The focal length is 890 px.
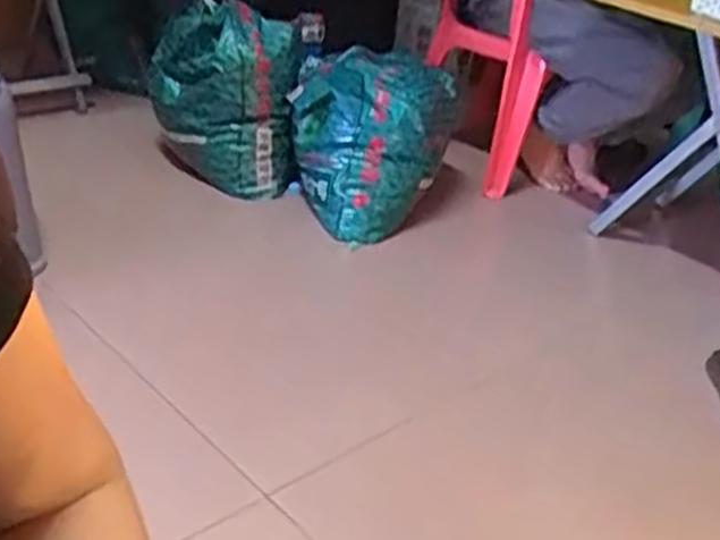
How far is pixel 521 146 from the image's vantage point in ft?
6.106

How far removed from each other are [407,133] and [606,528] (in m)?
0.762

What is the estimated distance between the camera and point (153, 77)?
5.876 feet

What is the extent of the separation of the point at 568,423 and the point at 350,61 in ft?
2.560

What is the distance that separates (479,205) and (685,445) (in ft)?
2.624

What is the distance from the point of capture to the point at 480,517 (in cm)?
169.9

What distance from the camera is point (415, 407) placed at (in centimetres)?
170.1

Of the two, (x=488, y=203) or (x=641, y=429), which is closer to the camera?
(x=641, y=429)

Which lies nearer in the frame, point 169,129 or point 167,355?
point 169,129

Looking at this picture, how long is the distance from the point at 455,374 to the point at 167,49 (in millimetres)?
853

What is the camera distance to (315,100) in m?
1.615

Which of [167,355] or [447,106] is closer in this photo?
[447,106]

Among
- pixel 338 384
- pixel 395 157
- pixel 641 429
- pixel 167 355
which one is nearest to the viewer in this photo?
pixel 641 429

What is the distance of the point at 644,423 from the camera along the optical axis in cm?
145.3

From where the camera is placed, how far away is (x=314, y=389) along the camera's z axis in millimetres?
1900

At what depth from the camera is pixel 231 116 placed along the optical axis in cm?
165.9

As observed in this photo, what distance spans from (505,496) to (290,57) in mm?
928

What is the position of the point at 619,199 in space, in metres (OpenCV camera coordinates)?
(0.490, -0.134, 1.709)

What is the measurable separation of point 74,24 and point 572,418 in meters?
1.315

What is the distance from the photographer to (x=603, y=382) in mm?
1477

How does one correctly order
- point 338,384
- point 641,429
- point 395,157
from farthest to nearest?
point 338,384, point 395,157, point 641,429

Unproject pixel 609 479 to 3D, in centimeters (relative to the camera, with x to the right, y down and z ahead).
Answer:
(41.6, 34.9, 150.9)

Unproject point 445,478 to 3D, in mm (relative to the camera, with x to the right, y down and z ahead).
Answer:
(163, 399, 1723)
